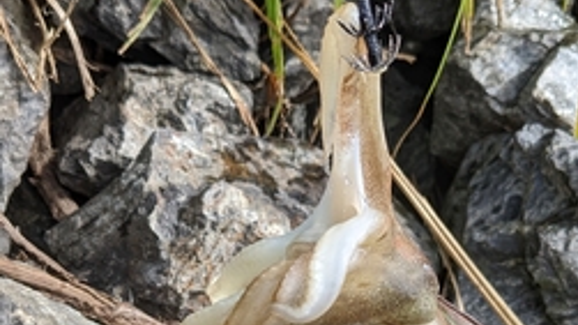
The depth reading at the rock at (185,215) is 65 cm.
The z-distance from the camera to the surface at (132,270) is 65 cm.
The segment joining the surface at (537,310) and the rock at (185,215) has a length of 15 cm.
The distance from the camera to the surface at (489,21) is 72 cm.
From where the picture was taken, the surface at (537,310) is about 71 cm away.
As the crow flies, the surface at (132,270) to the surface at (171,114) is 7 cm.
